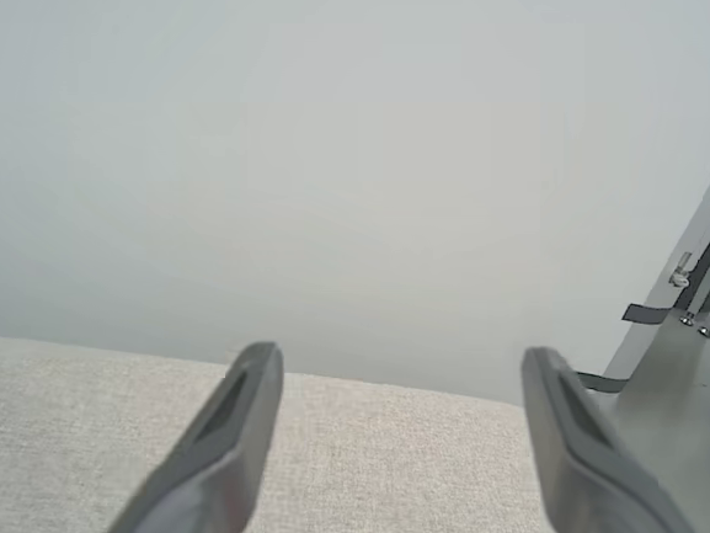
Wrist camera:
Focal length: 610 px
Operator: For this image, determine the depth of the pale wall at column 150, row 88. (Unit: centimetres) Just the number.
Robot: 45.2
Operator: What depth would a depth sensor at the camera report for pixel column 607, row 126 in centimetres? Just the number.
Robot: 45.0
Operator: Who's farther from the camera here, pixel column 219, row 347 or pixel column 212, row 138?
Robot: pixel column 219, row 347
